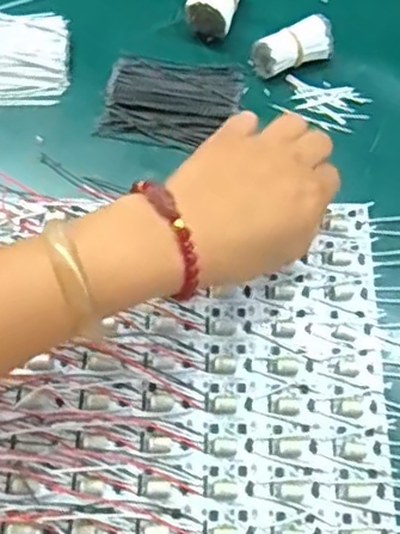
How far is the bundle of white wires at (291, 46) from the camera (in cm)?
49.4
